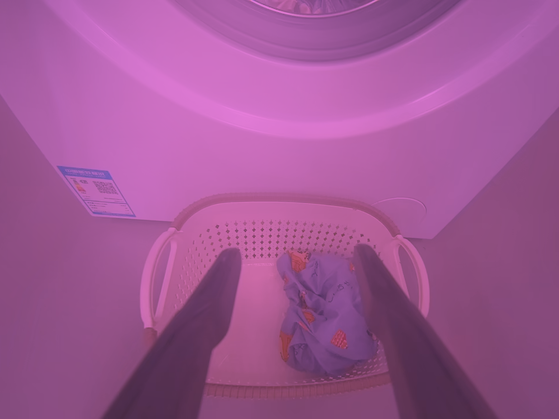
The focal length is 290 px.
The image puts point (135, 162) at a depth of 360 millimetres.
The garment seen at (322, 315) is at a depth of 357 millimetres.
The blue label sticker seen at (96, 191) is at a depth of 405 millimetres.
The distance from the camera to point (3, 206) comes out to 477 millimetres.
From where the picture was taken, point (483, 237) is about 531 millimetres away.
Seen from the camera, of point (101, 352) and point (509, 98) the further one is point (101, 352).
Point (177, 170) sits 369 millimetres from the camera.
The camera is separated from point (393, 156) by 338 millimetres.
